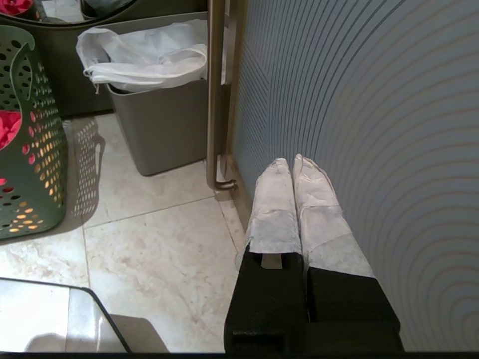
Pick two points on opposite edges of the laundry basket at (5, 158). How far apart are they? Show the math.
Physical size ≈ 46.4 cm
Opposite edges: (5, 26), (5, 238)
Size in the image = 238 − 26 = 212 px
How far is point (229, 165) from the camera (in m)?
0.819
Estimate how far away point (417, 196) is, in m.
0.280
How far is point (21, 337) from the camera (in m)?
0.432
